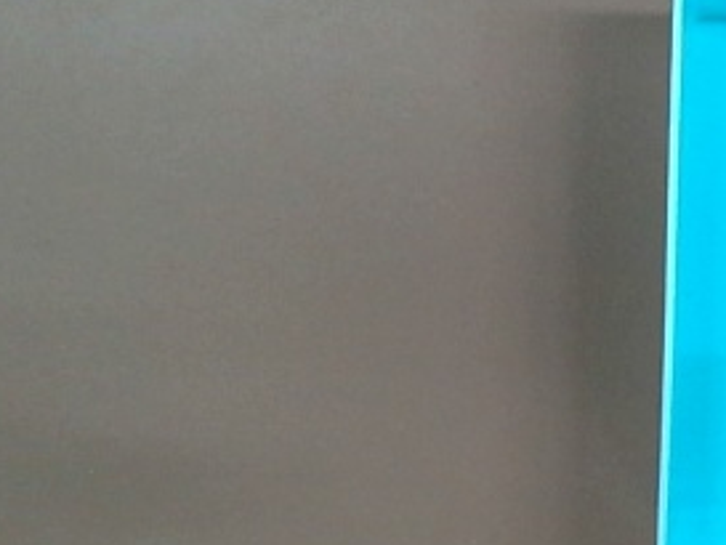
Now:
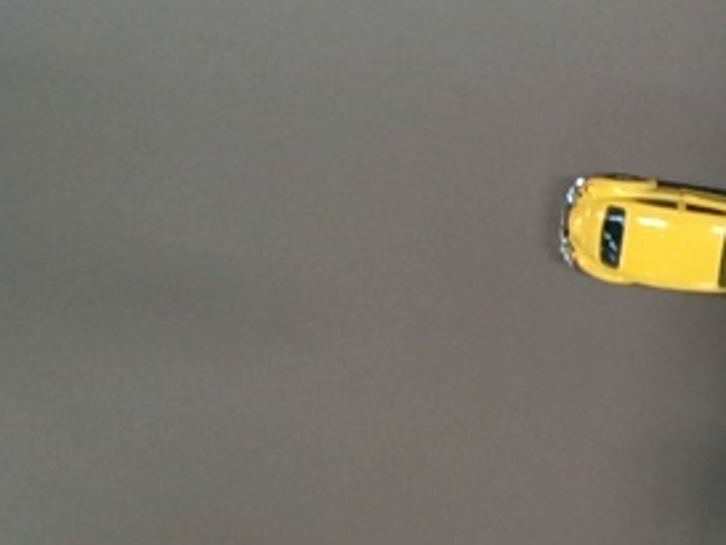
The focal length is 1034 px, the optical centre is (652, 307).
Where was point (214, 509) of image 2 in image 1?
[158, 535]
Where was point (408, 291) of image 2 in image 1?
[298, 320]
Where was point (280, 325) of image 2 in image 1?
[197, 364]
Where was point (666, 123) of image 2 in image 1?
[488, 152]
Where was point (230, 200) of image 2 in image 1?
[144, 264]
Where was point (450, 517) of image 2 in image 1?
[359, 514]
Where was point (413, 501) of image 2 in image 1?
[326, 504]
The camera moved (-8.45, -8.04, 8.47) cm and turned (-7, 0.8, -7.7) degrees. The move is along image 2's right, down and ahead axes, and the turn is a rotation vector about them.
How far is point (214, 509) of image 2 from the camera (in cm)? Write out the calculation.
Match in image 1: (158, 535)
Lens distortion: small
Corrected for the turn = (158, 535) rotated by (7, -0.8, 7.7) degrees = (130, 339)
Parallax in y = 339 - 509 = -170 px
Pixels from centre = 339 - 307 = 32 px
Depth = (focal length · move down - pixels from centre · move ahead) / parallax = (1034 · (-8.04) - 32 · 8.47) / (-170) = (-8313.36 - 271.04) / (-170) = -8584.4 / (-170) = 50.5 cm
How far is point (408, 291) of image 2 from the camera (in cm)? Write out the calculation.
Match in image 1: (298, 320)
Lens distortion: small
Corrected for the turn = (298, 320) rotated by (7, -0.8, 7.7) degrees = (289, 144)
Parallax in y = 144 - 291 = -147 px
Pixels from centre = 144 - 307 = -163 px
Depth = (focal length · move down - pixels from centre · move ahead) / parallax = (1034 · (-8.04) - (-163) · 8.47) / (-147) = (-8313.36 - (-1380.61)) / (-147) = -6932.75 / (-147) = 47.2 cm
